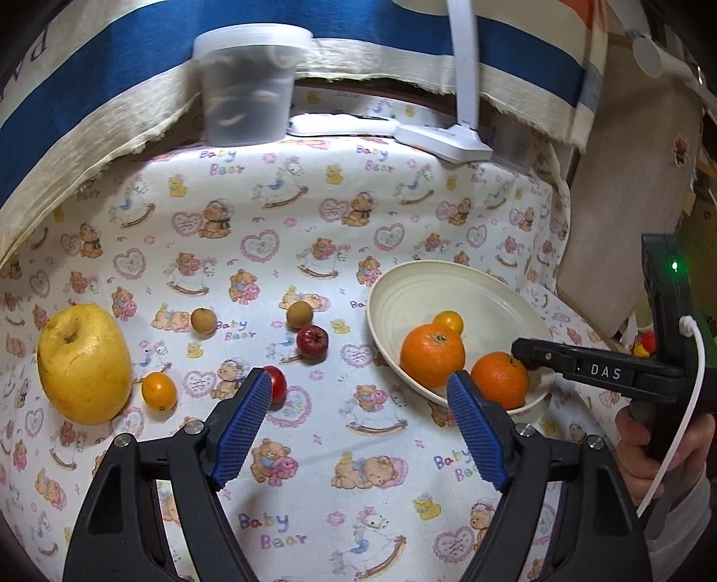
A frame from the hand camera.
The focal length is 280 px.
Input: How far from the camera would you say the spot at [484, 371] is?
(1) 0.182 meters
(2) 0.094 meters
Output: 1
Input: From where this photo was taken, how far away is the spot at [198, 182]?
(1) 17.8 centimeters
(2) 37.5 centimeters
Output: 1
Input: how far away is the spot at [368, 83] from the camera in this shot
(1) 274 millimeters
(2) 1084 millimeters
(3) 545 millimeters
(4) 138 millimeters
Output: 1
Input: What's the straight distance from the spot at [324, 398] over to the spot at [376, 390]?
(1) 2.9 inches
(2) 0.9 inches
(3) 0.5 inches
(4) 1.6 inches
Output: 4
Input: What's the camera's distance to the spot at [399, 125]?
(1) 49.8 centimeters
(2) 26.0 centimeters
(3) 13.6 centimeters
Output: 2
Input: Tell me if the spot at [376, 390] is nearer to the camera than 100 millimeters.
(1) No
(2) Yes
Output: 1
